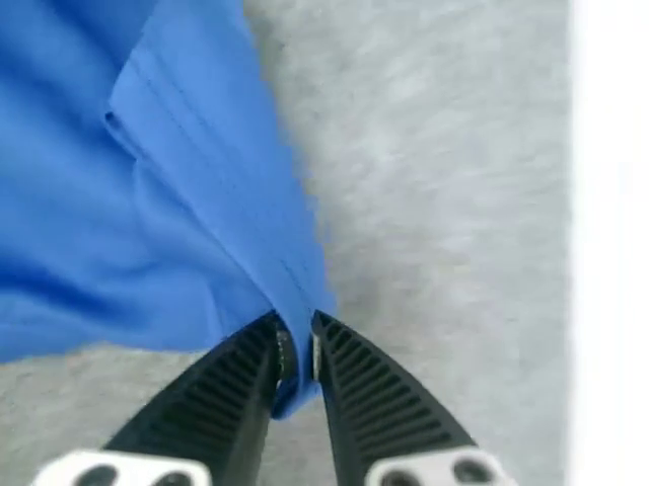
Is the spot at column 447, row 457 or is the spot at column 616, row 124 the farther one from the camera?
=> the spot at column 616, row 124
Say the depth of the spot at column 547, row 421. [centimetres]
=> 40.5 centimetres
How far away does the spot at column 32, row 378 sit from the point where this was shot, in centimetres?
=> 21.7 centimetres
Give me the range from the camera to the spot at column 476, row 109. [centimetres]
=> 29.5 centimetres
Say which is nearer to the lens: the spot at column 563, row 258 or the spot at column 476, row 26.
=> the spot at column 476, row 26
